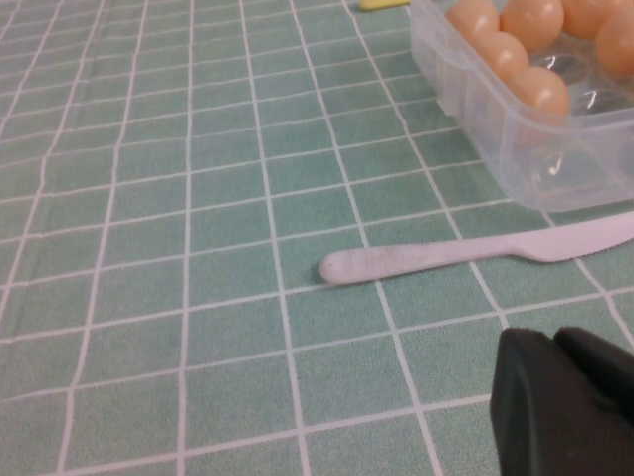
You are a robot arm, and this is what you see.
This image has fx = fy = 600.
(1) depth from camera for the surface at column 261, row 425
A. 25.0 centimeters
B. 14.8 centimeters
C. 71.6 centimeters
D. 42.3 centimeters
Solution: A
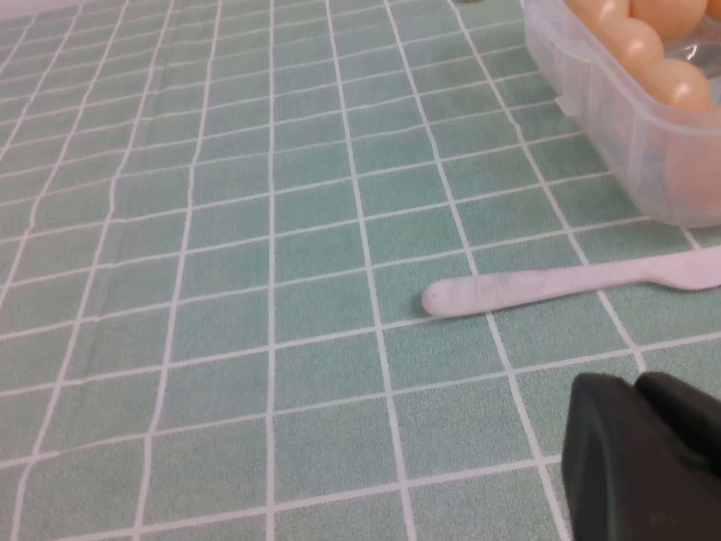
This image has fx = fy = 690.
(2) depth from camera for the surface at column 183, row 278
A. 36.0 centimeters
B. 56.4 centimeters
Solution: A
